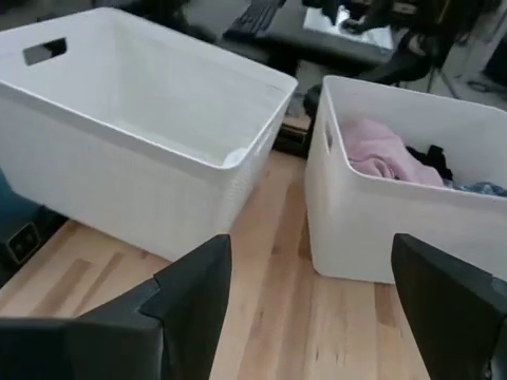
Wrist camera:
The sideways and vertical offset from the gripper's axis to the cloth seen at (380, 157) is 0.141 metres right and 0.075 metres down.
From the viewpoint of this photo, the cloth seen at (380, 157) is 0.503 metres away.
